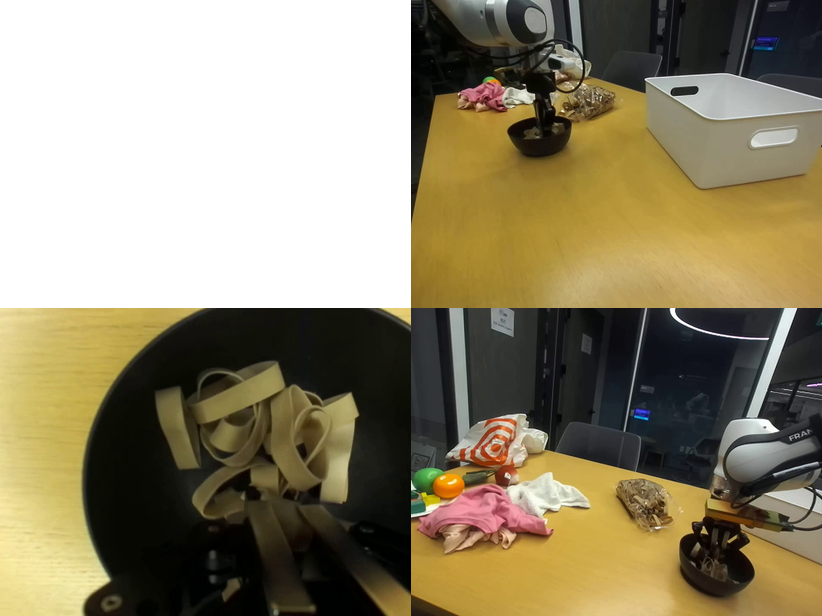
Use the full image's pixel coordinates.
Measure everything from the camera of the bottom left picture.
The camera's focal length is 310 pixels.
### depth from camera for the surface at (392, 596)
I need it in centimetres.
7.6 centimetres

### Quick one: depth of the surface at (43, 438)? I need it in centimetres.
20.6 centimetres

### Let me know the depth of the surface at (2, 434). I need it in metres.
0.207 metres

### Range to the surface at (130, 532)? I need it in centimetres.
16.1 centimetres

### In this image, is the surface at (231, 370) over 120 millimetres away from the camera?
Yes

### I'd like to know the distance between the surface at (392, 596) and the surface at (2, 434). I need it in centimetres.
22.7 centimetres

